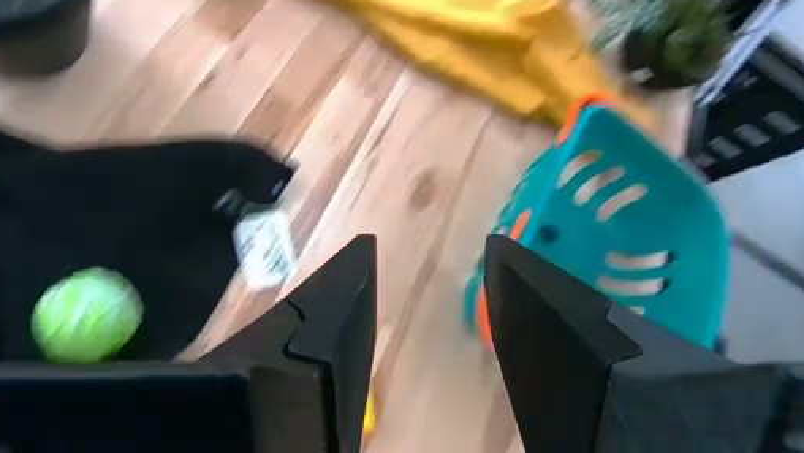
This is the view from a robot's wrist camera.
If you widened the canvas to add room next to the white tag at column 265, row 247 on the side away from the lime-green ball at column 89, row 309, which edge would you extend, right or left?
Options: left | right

right

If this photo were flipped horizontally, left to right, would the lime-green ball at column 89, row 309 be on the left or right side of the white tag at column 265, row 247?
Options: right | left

right

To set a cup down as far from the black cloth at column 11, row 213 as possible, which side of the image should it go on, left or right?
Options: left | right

right

